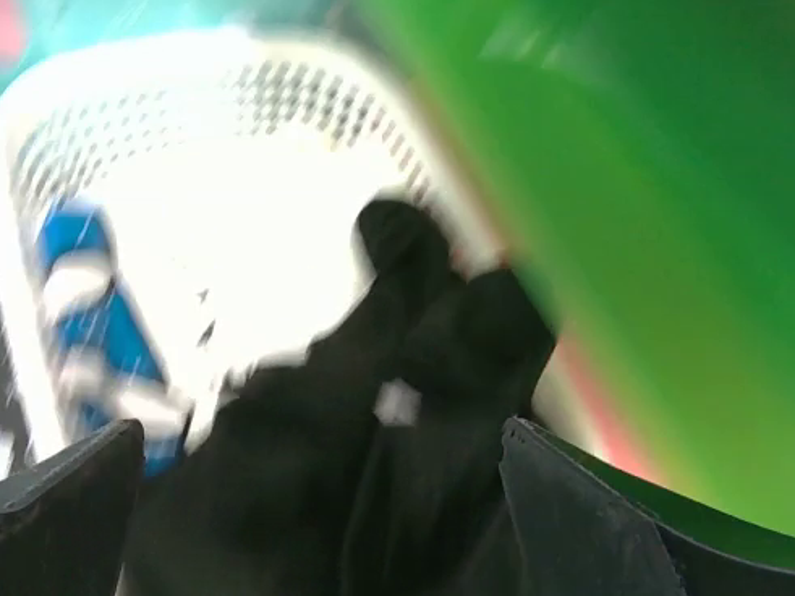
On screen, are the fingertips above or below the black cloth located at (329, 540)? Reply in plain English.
The fingertips appear above the black cloth located at (329, 540) in the photo.

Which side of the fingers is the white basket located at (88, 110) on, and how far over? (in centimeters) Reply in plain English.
Measured left/right from the fingertips, the white basket located at (88, 110) sits 12.9 centimeters to the left.

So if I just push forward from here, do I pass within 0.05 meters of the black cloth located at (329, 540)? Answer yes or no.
No

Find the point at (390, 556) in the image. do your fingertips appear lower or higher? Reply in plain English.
In the image, the fingertips appear higher than the point at (390, 556).

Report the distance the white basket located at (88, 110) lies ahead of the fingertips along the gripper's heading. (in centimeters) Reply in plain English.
Along the tool axis, the white basket located at (88, 110) sits beyond the tool tip by 25.0 centimeters.

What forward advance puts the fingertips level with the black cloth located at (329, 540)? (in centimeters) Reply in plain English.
Along the gripper's pointing direction, the black cloth located at (329, 540) lies ahead of the fingertips by 1.2 centimeters.

